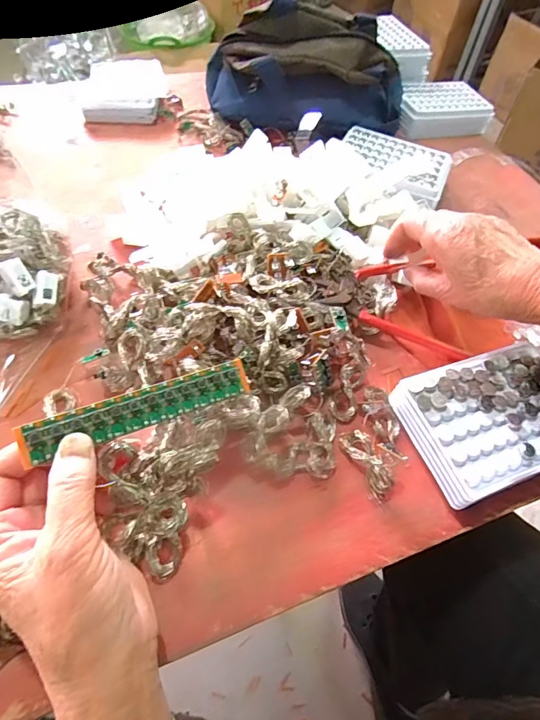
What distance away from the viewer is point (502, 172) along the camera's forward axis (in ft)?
1.80

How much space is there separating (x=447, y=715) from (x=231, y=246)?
43.5 cm

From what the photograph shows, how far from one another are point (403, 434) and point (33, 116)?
1.950 ft

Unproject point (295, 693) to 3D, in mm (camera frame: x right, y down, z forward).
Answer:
(39, 511, 676)

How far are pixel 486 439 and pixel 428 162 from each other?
339 millimetres

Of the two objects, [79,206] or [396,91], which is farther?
[396,91]

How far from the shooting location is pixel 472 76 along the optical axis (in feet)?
5.47

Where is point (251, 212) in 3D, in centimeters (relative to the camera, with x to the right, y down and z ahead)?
(-1.8, -14.3, 42.3)

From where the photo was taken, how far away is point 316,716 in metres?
0.66

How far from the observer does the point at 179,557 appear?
0.27 metres

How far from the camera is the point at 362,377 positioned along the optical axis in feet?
1.15

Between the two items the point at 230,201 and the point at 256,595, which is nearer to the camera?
the point at 256,595

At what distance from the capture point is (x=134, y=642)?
20.3 cm

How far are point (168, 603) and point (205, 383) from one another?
13.1cm

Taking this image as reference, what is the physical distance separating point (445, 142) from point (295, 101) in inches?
8.58

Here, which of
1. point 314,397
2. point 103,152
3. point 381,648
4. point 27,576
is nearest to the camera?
point 27,576

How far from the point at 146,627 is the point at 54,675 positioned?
43 mm

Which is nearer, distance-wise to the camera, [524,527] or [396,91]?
[524,527]

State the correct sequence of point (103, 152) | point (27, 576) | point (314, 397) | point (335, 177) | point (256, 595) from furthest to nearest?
point (103, 152)
point (335, 177)
point (314, 397)
point (256, 595)
point (27, 576)

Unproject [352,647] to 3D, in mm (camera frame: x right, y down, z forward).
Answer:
(134, 464, 709)

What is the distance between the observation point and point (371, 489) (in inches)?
12.10

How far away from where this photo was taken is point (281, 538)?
0.29 m

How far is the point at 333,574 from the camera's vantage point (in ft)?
0.90
